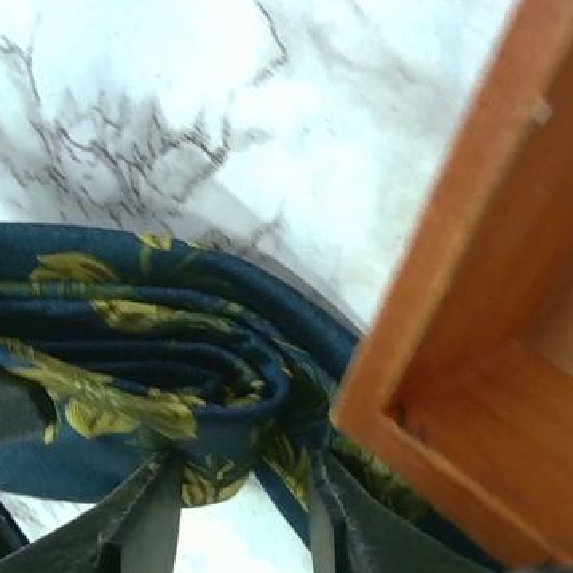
[request] What's the range from the camera to the orange compartment tray seen at 517,233 in inches?
[reply] 3.1
[request] quick check: the orange compartment tray seen at 517,233 left or right of the tool tip
[reply] right
